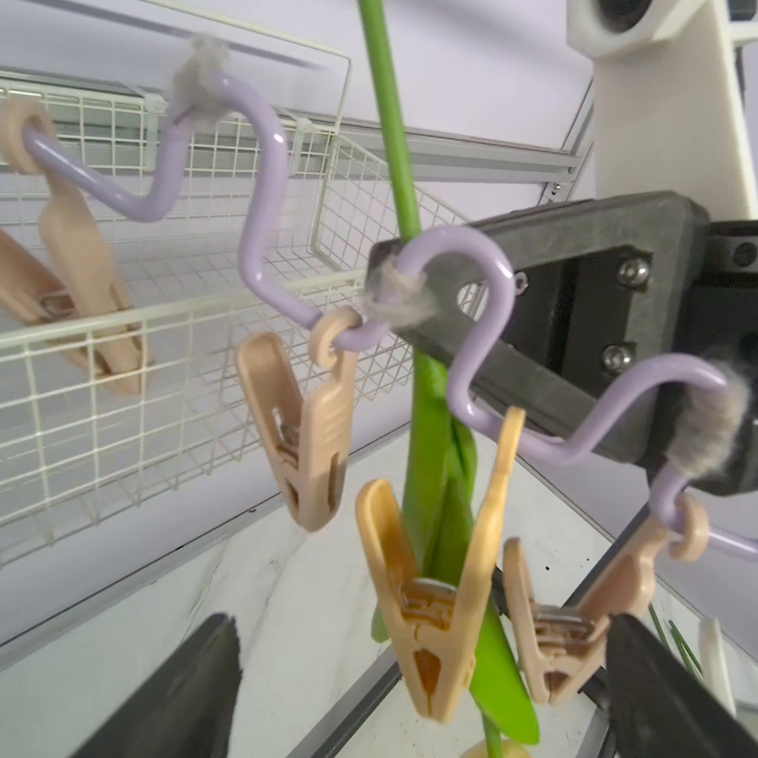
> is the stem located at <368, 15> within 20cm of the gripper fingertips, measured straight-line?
Yes
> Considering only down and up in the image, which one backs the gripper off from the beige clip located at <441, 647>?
Up
